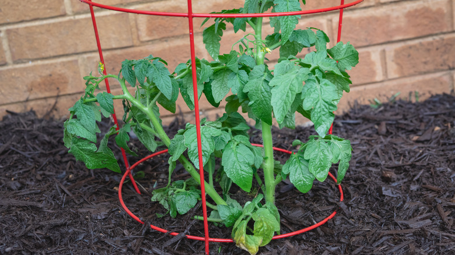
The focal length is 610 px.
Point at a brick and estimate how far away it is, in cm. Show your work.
Pixel: (68, 36)
Edge pixels: (10, 45), (129, 28)
Size in the image = sqrt((129 - 10)**2 + (45 - 28)**2) = 120 px
Physical size ~ 20.9 cm
Distance = focal length * physical size / size in the image = 610 * 20.9 / 120 = 106.2 cm
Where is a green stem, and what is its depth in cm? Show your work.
Pixel: (265, 134)
Edge pixels: (258, 19), (272, 202)
Size in the image = sqrt((272 - 258)**2 + (202 - 19)**2) = 184 px
Physical size ~ 24.1 cm
Distance = focal length * physical size / size in the image = 610 * 24.1 / 184 = 79.9 cm
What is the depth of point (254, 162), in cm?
74.5
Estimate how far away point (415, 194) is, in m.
0.886
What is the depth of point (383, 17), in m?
1.113
